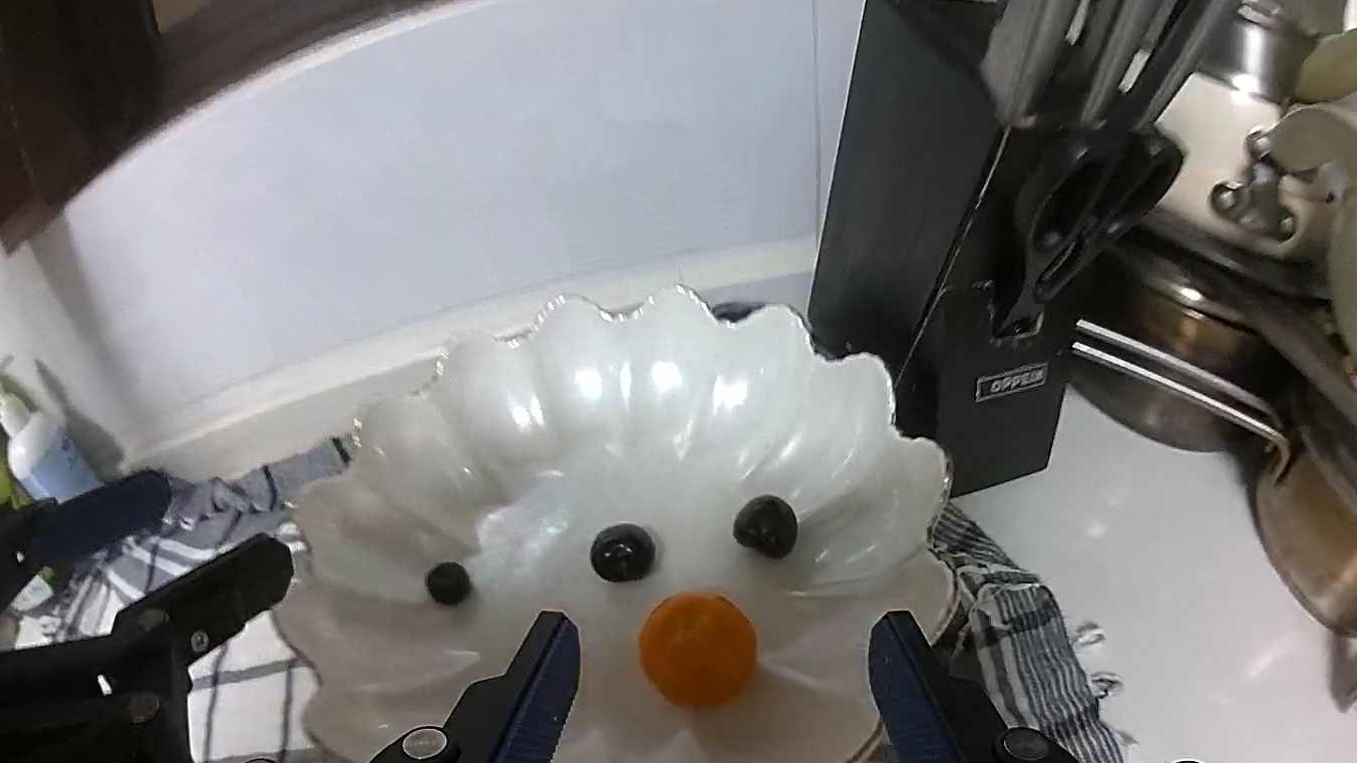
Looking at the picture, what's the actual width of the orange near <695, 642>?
4.4 centimetres
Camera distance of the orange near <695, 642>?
Depth: 22.0 centimetres.
